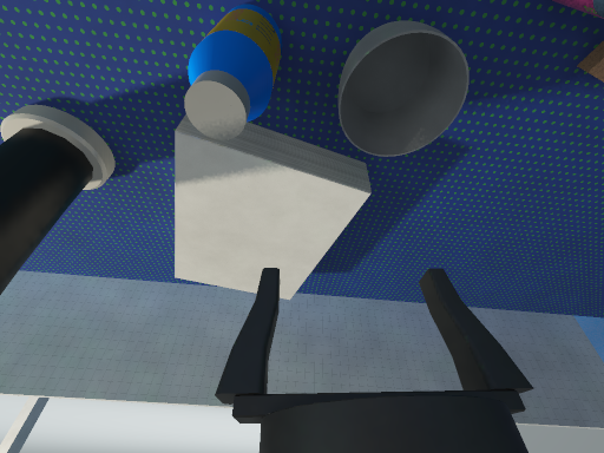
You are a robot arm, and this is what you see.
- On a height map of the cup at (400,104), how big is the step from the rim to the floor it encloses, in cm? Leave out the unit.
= 5.4
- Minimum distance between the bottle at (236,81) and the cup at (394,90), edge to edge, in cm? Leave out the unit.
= 4.3
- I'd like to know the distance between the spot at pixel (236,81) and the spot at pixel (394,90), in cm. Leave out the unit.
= 14.9
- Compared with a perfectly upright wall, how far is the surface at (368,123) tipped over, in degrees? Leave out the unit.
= 13
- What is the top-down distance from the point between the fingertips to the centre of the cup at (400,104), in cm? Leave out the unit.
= 4.7
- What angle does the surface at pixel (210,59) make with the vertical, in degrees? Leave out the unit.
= 25
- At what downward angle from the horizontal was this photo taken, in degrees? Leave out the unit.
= 41
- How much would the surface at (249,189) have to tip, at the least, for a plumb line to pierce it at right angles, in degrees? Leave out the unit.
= 0
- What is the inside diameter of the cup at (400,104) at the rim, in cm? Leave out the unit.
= 8.0
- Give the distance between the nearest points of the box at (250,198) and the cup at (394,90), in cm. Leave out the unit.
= 4.3
